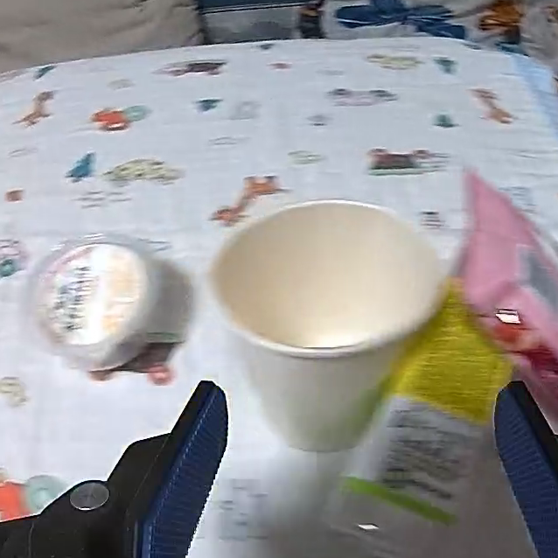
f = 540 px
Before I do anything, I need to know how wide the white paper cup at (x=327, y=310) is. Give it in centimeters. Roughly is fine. ~7 cm.
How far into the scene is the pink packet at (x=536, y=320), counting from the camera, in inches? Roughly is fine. ~7 in.
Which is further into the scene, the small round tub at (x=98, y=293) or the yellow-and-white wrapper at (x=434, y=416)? The small round tub.
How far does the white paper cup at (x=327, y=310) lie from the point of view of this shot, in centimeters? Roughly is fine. ~21 cm.
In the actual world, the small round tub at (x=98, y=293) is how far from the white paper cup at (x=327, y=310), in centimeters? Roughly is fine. ~11 cm.
